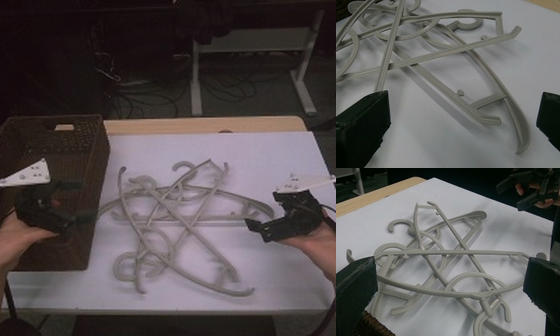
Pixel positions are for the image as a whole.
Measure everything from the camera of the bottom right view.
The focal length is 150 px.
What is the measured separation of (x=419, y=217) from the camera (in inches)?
17.21

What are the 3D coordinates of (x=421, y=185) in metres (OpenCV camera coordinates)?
(-0.107, -0.265, 0.594)

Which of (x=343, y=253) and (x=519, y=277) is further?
(x=519, y=277)

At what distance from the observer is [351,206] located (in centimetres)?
45.4

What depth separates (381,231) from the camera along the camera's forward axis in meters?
0.362

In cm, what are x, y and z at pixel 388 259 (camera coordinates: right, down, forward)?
(-10.0, 1.3, 24.8)

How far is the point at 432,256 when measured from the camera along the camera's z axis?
0.335 metres

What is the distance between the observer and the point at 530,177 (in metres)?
0.363

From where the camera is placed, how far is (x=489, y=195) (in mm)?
684

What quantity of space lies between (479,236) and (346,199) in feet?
6.288

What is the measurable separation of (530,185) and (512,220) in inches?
6.12

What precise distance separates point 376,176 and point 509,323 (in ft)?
8.650

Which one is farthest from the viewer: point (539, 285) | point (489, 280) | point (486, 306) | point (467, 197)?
point (467, 197)

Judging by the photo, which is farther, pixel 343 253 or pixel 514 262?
pixel 514 262

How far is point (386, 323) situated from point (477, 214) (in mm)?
381

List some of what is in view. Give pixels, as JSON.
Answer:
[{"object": "hangers", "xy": [446, 269]}]

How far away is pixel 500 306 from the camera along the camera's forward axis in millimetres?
281

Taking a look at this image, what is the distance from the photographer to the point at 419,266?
30.9cm
